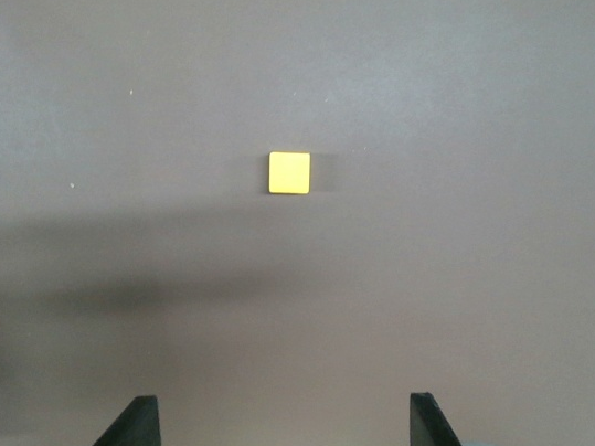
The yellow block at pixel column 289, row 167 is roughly 50 millimeters across.
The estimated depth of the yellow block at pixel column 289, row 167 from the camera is 534 millimeters.
